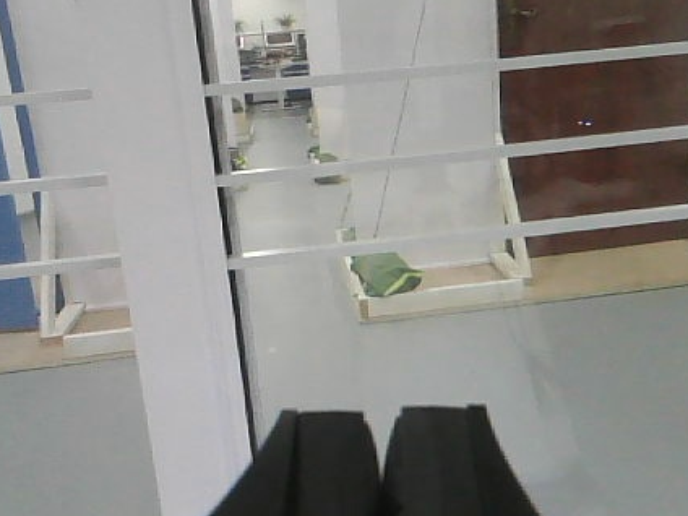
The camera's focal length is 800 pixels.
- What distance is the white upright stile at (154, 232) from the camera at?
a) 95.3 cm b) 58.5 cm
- b) 58.5 cm
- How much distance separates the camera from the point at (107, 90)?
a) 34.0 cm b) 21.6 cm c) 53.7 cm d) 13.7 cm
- c) 53.7 cm
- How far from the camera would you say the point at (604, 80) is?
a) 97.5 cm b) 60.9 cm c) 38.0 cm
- b) 60.9 cm
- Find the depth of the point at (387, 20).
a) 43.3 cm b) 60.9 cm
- b) 60.9 cm
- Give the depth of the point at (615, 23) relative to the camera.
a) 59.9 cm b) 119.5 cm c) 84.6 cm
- a) 59.9 cm
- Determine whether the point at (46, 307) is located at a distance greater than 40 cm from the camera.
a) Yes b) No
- a) Yes
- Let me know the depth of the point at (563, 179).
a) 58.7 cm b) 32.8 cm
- a) 58.7 cm
